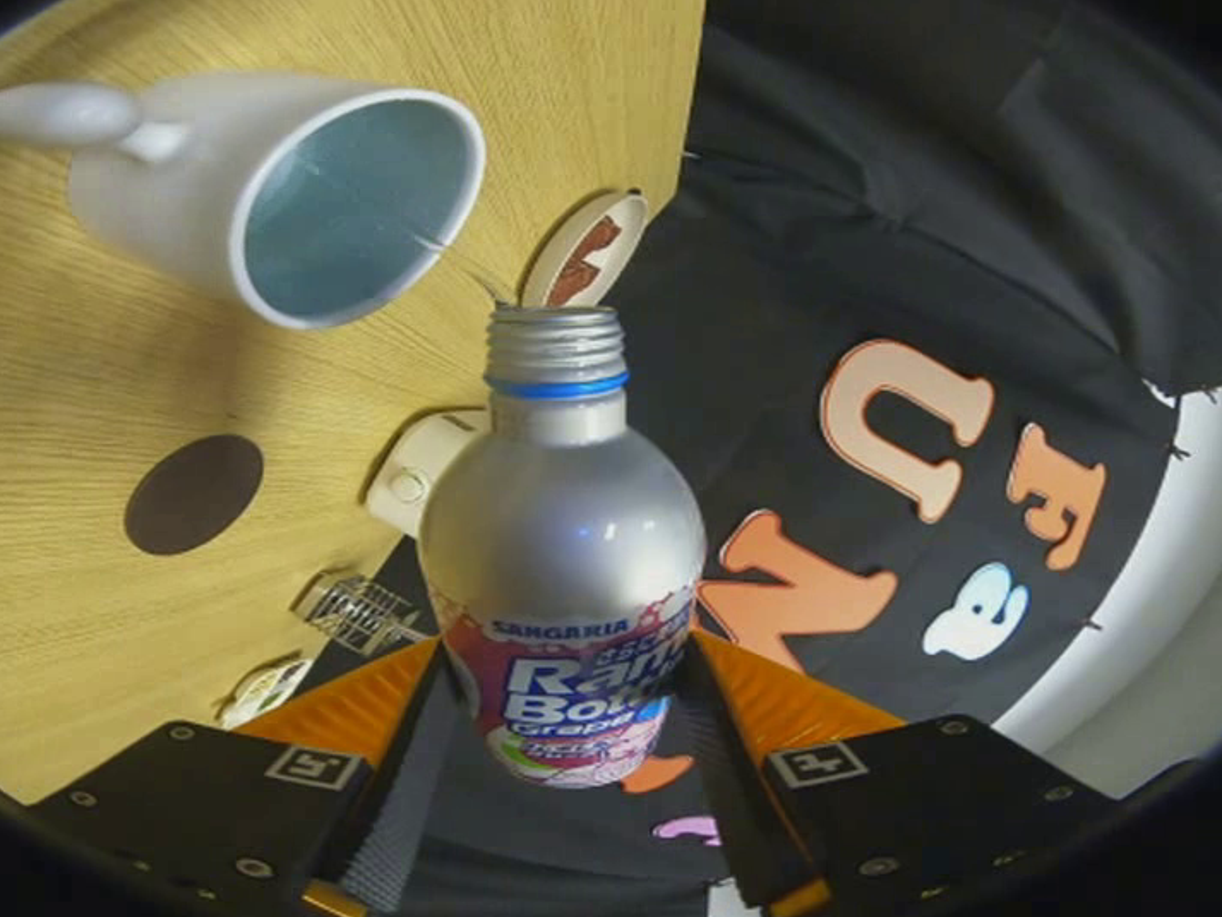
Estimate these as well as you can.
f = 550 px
<question>width of the silver aluminium bottle at pixel (564,542) in centimetres?</question>
<answer>6.1</answer>
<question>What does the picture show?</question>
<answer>A gripper holds a silver bottle beside a tilted white mug above a wooden table, with colourful letters on black fabric nearby.</answer>
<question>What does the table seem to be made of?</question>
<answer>Light-coloured wood</answer>
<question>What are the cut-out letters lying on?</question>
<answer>Black fabric</answer>
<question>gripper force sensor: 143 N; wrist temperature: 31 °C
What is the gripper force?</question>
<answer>The gripper force is 143 N.</answer>
